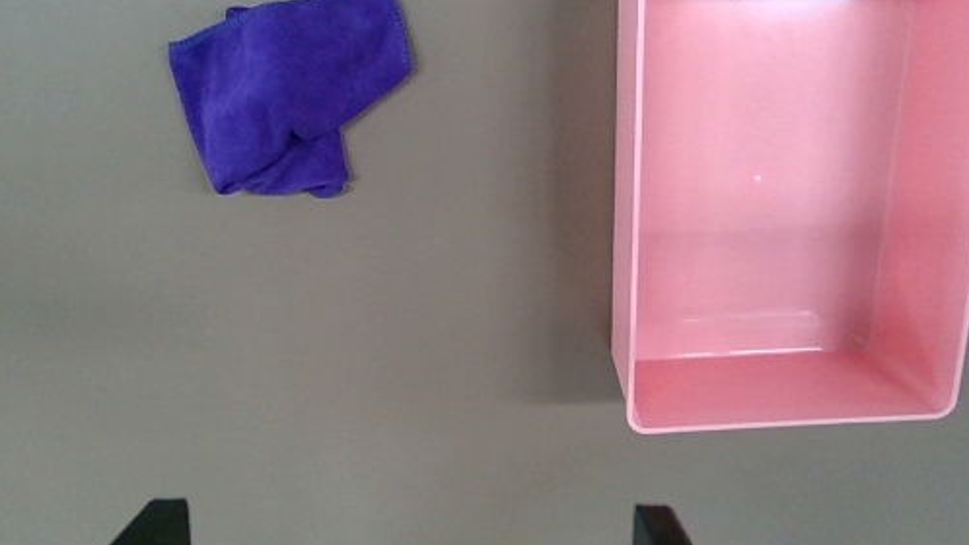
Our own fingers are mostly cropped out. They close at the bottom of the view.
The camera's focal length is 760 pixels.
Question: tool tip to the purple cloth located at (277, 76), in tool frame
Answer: The purple cloth located at (277, 76) is 119 millimeters to the left, 135 millimeters up and 378 millimeters forward.

